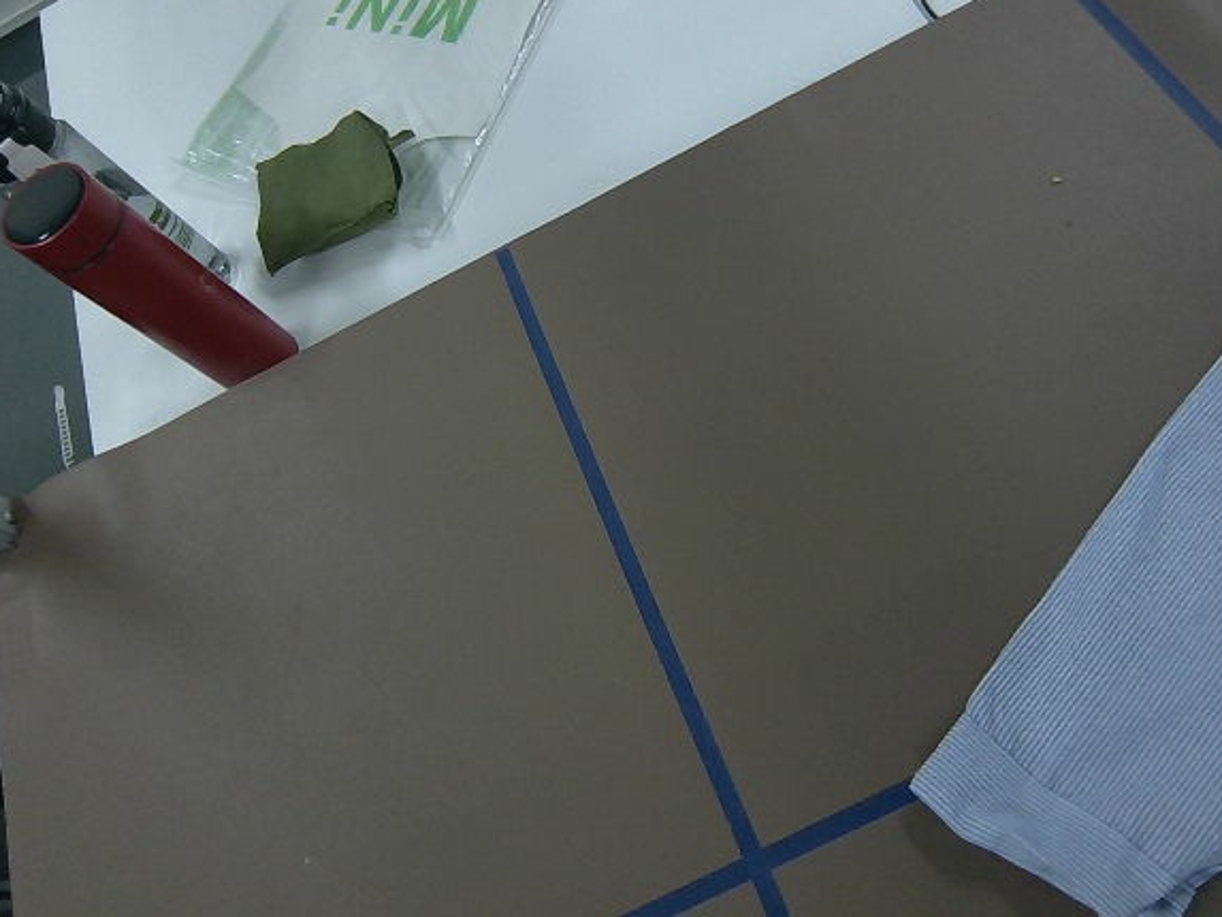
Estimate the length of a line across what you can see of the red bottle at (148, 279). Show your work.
Real span ≈ 5.9 cm
Opposite edges: (120, 317), (174, 246)
Span in pixels = √((174 − 120)² + (317 − 246)²) = 89 px
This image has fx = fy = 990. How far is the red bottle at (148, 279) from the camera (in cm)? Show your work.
Distance = focal length × real span ÷ span in pixels = 990 × 5.9 ÷ 89 = 65.6 cm
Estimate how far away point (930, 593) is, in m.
0.49
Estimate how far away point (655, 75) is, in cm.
81.9
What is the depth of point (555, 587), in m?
0.55
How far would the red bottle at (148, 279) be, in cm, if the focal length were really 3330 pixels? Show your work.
Distance = focal length × real span ÷ span in pixels = 3330 × 5.9 ÷ 89 = 220.8 cm
